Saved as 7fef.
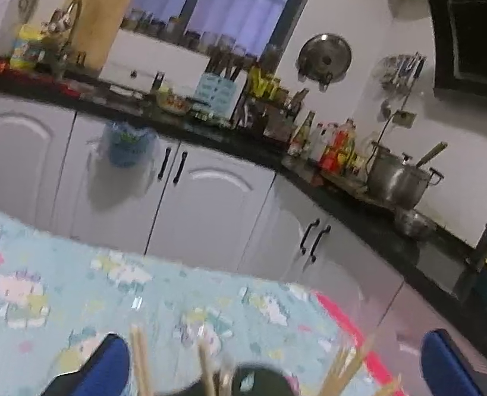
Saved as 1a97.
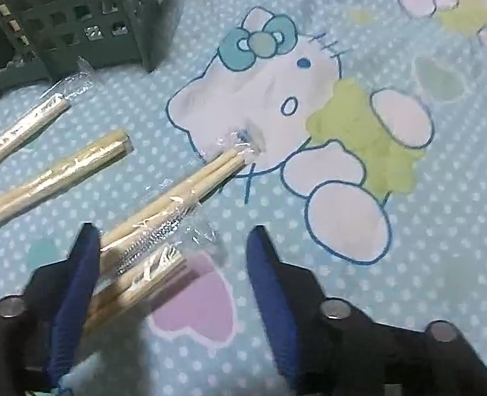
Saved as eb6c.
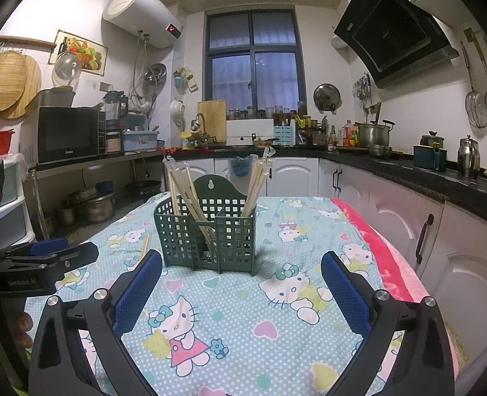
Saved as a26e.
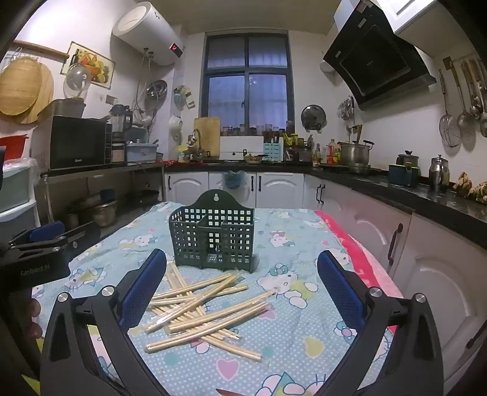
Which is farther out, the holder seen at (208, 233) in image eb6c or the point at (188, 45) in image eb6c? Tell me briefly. The point at (188, 45) in image eb6c, I'd say.
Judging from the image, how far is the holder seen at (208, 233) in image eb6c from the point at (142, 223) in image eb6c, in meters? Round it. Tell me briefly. Roughly 0.3 m in a straight line.
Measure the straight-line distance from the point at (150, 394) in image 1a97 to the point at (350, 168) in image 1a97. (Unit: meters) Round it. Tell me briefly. Straight line: 0.1 m.
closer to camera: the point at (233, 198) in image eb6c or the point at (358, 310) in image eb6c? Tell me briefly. The nearer one is the point at (358, 310) in image eb6c.
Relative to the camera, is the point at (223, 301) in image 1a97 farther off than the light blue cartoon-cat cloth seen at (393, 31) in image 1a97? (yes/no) no
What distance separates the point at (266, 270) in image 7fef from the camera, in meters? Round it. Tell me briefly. About 1.4 m.
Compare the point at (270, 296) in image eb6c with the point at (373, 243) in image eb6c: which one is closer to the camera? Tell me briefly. The closer one is the point at (270, 296) in image eb6c.
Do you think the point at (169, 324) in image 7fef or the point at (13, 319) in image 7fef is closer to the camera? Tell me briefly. The point at (13, 319) in image 7fef is nearer the lens.
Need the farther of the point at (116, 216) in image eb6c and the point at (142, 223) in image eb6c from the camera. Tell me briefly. The point at (116, 216) in image eb6c sits farther back.
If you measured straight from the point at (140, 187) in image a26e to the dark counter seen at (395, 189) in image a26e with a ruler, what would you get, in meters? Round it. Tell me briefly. My estimate is 1.9 m.
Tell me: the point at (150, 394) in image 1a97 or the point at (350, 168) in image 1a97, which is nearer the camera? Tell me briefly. Pretty sure it's the point at (150, 394) in image 1a97.
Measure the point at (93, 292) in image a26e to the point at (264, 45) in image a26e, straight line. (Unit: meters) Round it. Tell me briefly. Just about 2.9 m.
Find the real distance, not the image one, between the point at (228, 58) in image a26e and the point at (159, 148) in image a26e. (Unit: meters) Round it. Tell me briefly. roughly 1.5 m
